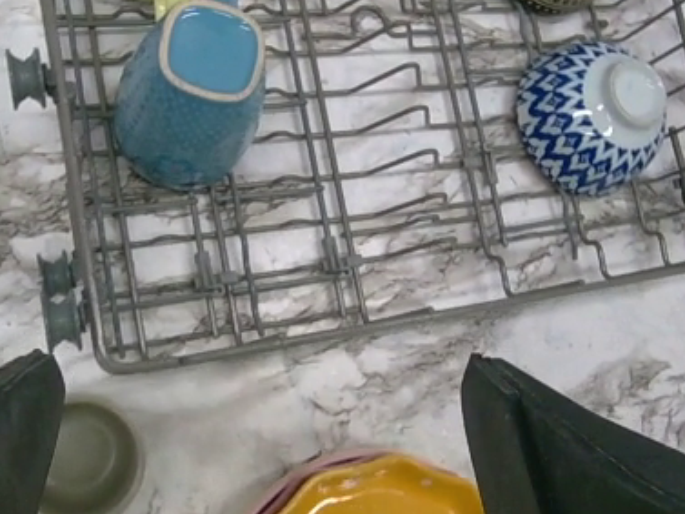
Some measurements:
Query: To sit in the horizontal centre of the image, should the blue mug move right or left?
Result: right
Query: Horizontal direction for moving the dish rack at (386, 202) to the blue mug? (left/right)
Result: left
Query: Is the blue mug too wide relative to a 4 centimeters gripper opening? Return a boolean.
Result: True
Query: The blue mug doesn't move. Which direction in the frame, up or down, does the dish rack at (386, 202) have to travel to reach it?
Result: up
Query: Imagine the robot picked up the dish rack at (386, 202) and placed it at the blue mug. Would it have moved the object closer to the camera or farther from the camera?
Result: closer
